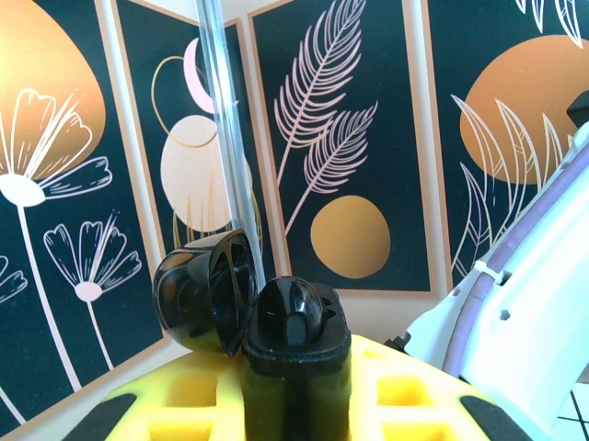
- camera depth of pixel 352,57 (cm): 69.6
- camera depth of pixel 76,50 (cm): 55.4
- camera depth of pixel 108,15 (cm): 60.5
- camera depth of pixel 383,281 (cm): 75.7
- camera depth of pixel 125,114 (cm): 62.5
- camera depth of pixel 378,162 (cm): 71.3
